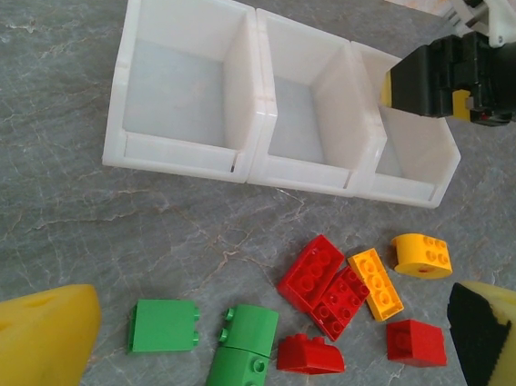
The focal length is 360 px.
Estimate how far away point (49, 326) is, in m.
0.077
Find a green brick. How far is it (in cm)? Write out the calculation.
Pixel: (236, 367)
Edge pixels: (211, 366), (267, 366)
Span in pixels = 267 − 211 = 56 px
Physical span ≈ 4.2 cm
Distance = focal length × physical span / span in pixels = 360 × 4.2 / 56 = 27.0 cm
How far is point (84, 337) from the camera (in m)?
0.089
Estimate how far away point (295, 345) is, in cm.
26.8
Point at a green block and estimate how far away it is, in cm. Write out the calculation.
Pixel: (163, 322)
Edge pixels: (130, 326), (194, 326)
Span in pixels = 194 − 130 = 64 px
Physical span ≈ 4.1 cm
Distance = focal length × physical span / span in pixels = 360 × 4.1 / 64 = 23.1 cm
